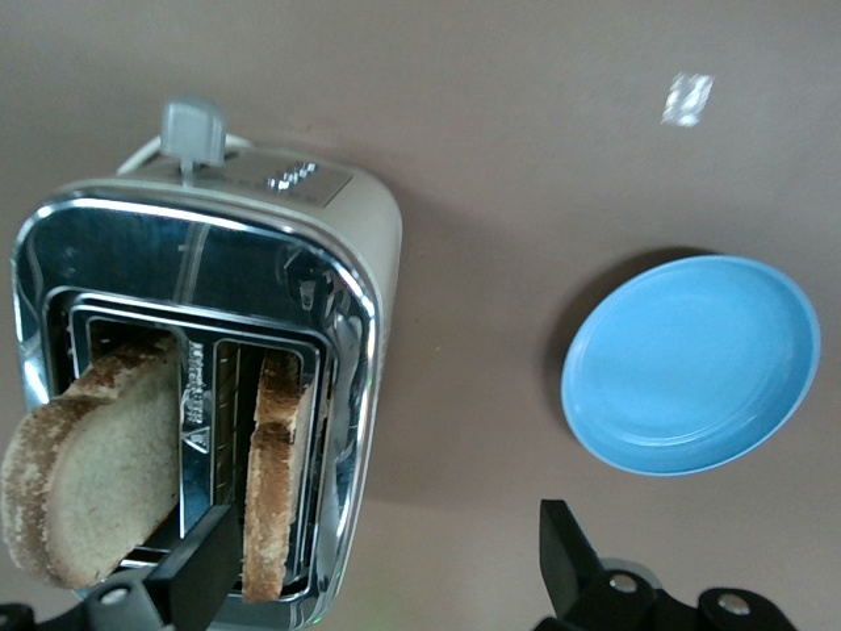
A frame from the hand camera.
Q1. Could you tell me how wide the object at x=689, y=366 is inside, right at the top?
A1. About 7.5 inches.

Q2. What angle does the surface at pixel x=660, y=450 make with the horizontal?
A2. About 21 deg.

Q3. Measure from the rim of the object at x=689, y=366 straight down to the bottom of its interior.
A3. About 0.7 inches.

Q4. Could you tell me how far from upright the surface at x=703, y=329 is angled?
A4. About 87 deg.

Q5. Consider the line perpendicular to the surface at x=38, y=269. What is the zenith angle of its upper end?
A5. About 7 deg.

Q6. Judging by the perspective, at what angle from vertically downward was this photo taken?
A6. About 24 deg.

